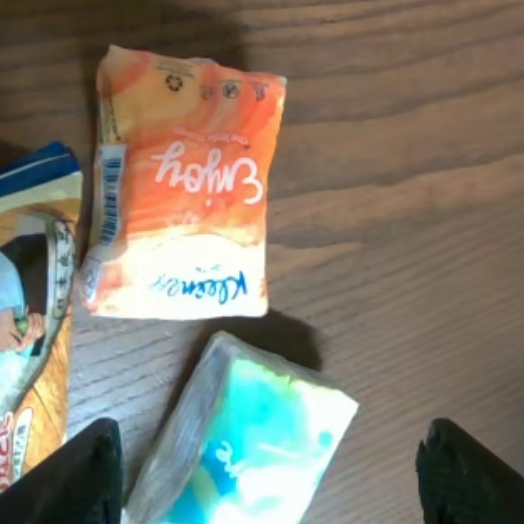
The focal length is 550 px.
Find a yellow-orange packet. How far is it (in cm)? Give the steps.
Pixel: (190, 113)
Endpoints: (172, 319), (193, 60)
Apparent size = √((193 - 172)² + (319 - 60)²) = 260 px
True size ≈ 6.9 cm
Distance = focal length × true size / apparent size = 550 × 6.9 / 260 = 14.6 cm
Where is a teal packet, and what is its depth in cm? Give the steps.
Pixel: (231, 476)
Endpoints: (161, 434), (307, 506)
Apparent size = √((307 - 161)² + (506 - 434)²) = 163 px
True size ≈ 5.2 cm
Distance = focal length × true size / apparent size = 550 × 5.2 / 163 = 17.5 cm
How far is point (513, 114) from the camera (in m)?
0.23
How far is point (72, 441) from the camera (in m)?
0.08
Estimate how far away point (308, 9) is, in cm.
18.4
